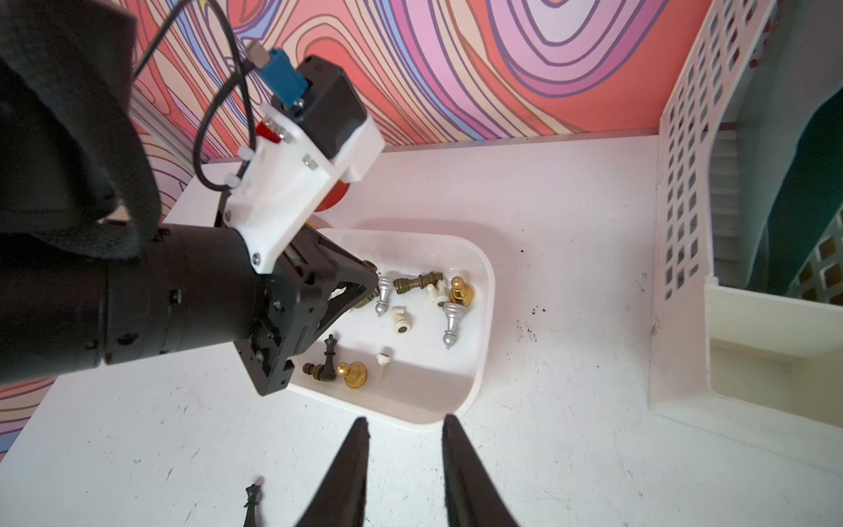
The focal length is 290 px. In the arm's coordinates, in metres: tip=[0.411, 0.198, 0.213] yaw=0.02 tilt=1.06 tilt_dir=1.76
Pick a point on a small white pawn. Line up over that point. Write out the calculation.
Small white pawn: pixel (399, 313)
Spot straight below the gripper: (473, 454)
Error right in the picture ~ -0.068 m
Error up in the picture ~ 0.128 m
Picture right, in the arm's axes = (cos(yaw), sin(yaw)) = (cos(0.02), sin(0.02)) = (1.000, 0.020)
Picture up, in the arm's axes = (-sin(yaw), cos(yaw)) = (-0.020, 1.000)
Move = error right * picture right + error up * picture up = -0.068 * (1.000, 0.020) + 0.128 * (-0.020, 1.000) = (-0.071, 0.127) m
Target = tip + move = (0.411, 0.198) + (-0.071, 0.127) = (0.340, 0.325) m
Distance to move = sqrt((-0.071)**2 + 0.127**2) = 0.145 m
Lined up to begin with (within 0.02 m)? 0.145 >= 0.02, so no
